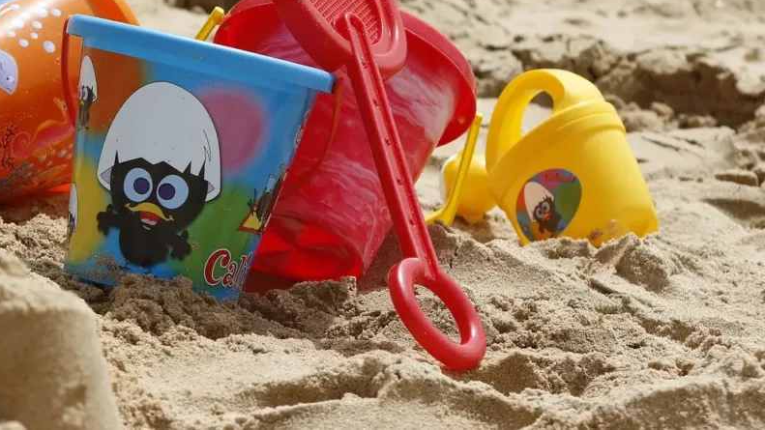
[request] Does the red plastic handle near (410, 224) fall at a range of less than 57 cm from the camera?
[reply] no
